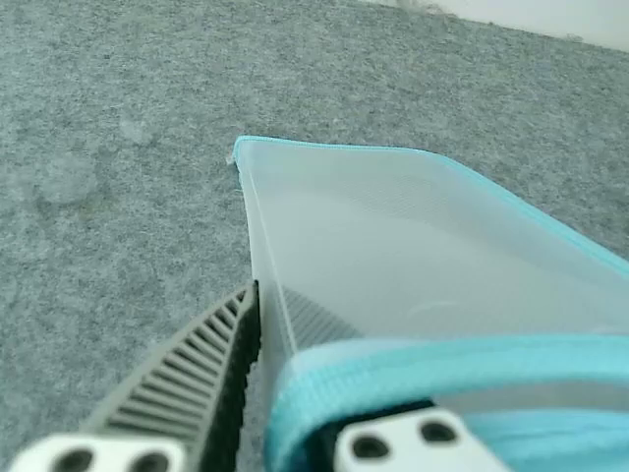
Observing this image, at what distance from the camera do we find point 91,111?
0.26 m

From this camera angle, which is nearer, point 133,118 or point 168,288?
point 168,288

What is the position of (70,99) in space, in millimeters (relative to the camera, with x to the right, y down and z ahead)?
(-140, -81, 258)

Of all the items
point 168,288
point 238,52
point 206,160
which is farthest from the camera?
point 238,52

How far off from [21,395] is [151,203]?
4.02 inches

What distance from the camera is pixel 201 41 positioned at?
294mm

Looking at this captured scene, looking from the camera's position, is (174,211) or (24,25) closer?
(174,211)

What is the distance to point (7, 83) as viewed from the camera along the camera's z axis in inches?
10.20

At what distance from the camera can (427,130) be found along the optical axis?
0.908 feet

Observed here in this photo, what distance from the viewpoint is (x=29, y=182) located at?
22.8cm

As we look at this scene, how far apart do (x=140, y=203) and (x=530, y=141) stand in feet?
0.78

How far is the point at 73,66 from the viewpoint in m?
0.27

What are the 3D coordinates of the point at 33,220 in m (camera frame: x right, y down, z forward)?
(-0.136, -0.009, 0.217)

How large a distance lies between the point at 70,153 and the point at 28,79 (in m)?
0.07

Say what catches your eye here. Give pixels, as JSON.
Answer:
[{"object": "limp pouch", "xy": [413, 256]}]

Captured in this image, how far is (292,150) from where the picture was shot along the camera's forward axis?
254 mm

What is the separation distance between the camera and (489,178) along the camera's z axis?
262 millimetres

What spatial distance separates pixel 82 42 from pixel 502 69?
28.3cm
